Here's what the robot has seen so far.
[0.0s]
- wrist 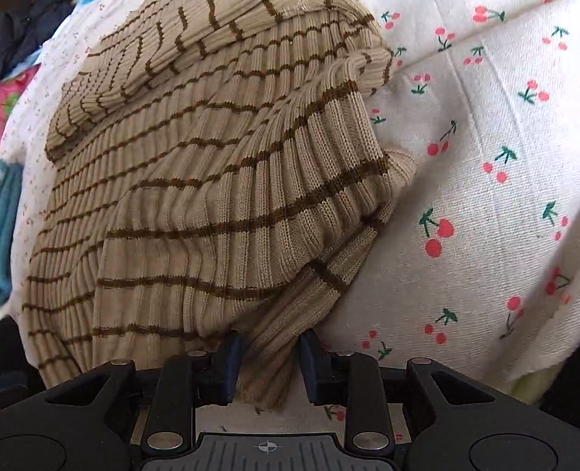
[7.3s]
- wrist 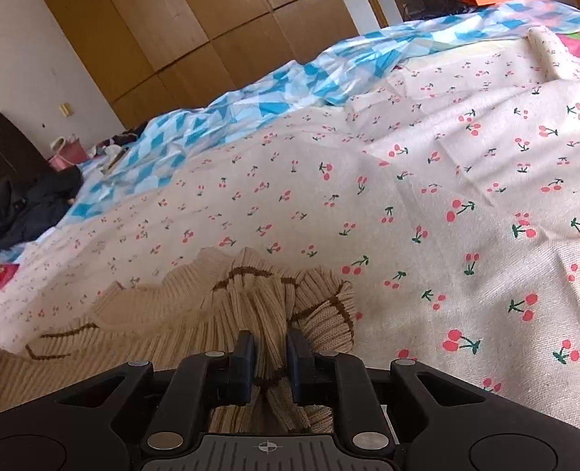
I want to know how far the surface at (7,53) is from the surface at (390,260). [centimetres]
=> 214.9 cm
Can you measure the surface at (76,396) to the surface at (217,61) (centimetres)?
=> 221.8 cm
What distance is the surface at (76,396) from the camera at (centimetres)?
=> 6.2 cm
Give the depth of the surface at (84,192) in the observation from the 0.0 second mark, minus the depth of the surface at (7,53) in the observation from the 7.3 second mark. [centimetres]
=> -97.9 cm
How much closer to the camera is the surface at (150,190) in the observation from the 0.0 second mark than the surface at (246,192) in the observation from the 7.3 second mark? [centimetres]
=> 18.9 cm
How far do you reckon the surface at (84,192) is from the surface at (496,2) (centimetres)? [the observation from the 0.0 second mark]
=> 32.6 cm
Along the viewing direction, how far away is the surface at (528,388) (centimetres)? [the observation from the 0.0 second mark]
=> 9.6 cm
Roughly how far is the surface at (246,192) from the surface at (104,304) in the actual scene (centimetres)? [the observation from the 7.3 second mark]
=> 18.0 cm
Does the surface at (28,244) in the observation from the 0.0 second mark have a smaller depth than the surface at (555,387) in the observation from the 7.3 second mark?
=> no
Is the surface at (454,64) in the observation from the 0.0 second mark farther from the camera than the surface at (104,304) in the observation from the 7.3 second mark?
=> no
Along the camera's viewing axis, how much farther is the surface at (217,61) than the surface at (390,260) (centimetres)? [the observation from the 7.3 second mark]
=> 173.5 cm
